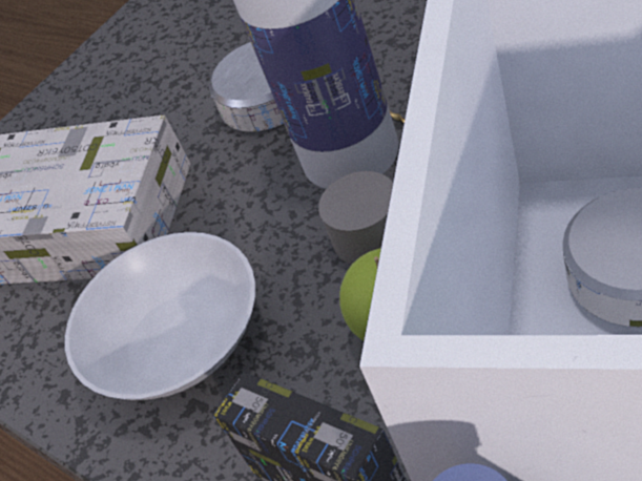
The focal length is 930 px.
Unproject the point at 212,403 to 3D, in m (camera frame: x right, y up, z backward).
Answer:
(-0.069, -0.105, -0.599)

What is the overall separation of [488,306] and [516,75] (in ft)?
0.52

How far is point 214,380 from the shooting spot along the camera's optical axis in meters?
0.61

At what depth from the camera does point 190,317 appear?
64.7 cm

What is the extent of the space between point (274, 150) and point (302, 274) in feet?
0.45

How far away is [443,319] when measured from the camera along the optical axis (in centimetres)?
38.8

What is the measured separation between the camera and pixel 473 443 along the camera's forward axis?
0.34 meters

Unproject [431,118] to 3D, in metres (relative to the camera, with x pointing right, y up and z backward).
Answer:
(0.046, 0.051, -0.387)

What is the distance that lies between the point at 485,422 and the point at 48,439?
0.38m

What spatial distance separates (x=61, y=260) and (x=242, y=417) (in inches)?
10.22

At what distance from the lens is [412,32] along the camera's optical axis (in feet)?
2.61

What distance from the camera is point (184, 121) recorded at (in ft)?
2.63

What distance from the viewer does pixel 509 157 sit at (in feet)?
1.96

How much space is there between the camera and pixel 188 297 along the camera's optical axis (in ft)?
2.16

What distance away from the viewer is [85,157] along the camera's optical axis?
0.71 meters

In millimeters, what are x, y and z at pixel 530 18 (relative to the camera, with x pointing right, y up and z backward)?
(120, 128, -539)
